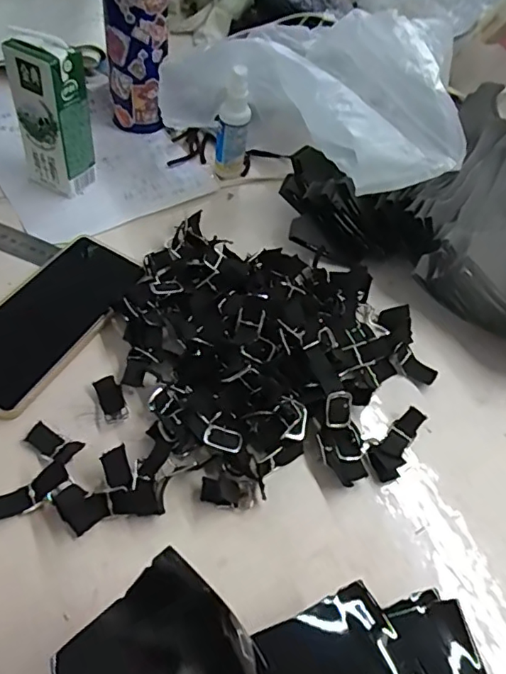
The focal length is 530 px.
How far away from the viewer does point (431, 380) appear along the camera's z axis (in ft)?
1.402

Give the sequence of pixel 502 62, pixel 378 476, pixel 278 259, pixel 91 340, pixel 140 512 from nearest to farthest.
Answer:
pixel 140 512 < pixel 378 476 < pixel 91 340 < pixel 278 259 < pixel 502 62

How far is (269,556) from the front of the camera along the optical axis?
341 mm

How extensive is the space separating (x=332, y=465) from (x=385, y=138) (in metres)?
0.237

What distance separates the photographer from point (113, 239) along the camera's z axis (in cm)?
48.9

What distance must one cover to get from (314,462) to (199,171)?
327 mm

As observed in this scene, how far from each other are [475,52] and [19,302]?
69.4 centimetres

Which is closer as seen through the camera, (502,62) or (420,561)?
(420,561)

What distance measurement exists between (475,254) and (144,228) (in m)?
0.294

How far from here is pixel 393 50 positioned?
40.9cm

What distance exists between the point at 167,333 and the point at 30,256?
0.147m

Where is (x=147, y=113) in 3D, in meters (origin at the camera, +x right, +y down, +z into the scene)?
(-0.115, -0.245, 0.564)

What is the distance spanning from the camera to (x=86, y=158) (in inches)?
19.32

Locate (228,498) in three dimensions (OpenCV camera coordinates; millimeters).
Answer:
(-16, 102, 347)

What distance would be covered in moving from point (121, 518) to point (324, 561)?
129mm

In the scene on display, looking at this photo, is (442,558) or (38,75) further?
(38,75)

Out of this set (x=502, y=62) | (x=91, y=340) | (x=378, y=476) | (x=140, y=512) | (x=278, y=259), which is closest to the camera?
(x=140, y=512)

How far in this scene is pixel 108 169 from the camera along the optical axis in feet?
1.754

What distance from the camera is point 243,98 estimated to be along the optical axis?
1.571ft

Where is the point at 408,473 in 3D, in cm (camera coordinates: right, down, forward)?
(10.9, 9.5, 38.4)

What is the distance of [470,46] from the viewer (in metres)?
0.725

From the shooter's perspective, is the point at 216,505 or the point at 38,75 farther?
the point at 38,75

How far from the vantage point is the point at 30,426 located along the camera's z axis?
14.51 inches
